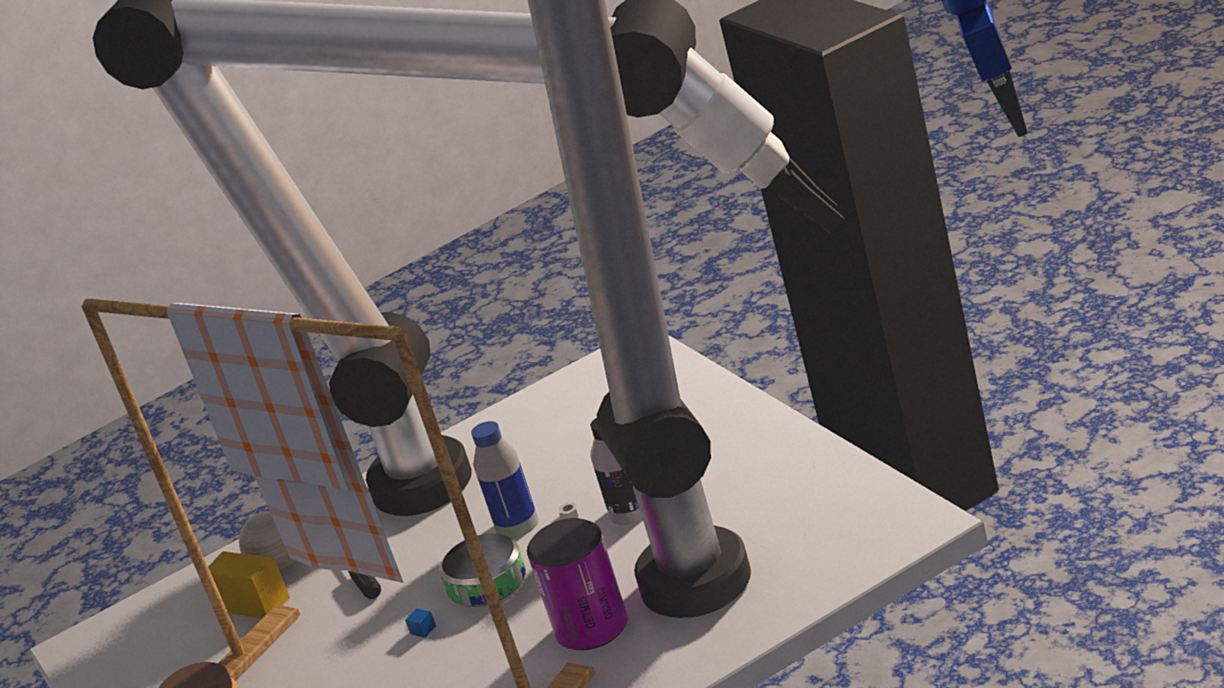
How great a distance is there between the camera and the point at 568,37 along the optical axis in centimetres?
176.5

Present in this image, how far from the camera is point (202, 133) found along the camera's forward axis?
2.13 m

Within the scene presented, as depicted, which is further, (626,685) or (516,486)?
(516,486)

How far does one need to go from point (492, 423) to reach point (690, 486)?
0.30m

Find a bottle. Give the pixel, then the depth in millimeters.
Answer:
(502, 482), 2189 millimeters

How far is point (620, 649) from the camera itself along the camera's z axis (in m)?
2.01

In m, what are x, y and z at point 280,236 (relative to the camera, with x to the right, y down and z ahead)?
(-0.344, -0.112, 2.178)

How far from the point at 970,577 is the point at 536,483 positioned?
1364mm

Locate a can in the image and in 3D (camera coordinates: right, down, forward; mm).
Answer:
[577,584], at (-33, 227, 1981)

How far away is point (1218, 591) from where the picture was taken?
10.760 ft

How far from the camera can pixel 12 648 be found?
4032 millimetres

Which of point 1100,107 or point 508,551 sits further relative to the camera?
point 1100,107

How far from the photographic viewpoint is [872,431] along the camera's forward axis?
141.94 inches

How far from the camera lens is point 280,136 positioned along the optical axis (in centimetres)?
477.9

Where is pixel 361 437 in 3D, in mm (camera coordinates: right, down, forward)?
(-523, 195, 4392)

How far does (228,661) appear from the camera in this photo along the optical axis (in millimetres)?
2141

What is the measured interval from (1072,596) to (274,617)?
1602 mm

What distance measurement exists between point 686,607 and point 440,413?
242.1 centimetres

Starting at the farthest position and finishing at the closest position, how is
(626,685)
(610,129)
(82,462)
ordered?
(82,462) → (626,685) → (610,129)
